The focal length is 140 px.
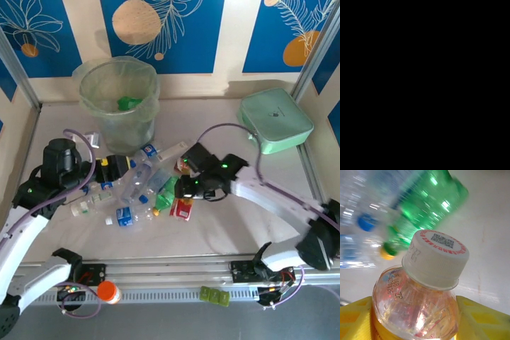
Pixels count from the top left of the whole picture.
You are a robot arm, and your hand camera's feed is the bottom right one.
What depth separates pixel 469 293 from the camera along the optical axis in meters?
0.23

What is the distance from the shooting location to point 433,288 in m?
0.07

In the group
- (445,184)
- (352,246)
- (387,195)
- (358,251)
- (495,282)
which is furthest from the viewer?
(358,251)

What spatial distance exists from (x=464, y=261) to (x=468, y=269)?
0.17 metres

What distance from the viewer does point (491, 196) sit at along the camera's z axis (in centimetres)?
19.8

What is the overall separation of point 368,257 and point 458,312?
23.8 cm

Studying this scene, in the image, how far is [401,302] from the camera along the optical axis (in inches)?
2.58

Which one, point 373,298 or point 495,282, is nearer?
point 373,298

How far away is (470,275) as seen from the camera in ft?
0.74

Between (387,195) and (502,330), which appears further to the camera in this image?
(387,195)

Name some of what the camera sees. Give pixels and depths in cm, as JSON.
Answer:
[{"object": "white cap", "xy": [436, 262], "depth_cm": 6.2}]

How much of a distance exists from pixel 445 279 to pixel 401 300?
2.3cm

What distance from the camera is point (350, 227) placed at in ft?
0.91

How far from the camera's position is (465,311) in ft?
0.25

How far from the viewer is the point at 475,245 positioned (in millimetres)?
216

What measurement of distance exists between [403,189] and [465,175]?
0.09 m

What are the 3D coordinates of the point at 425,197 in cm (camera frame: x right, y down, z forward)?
(0.0, -7.0, 17.0)

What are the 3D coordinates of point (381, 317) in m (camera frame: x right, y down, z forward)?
(-0.021, 0.029, 0.064)
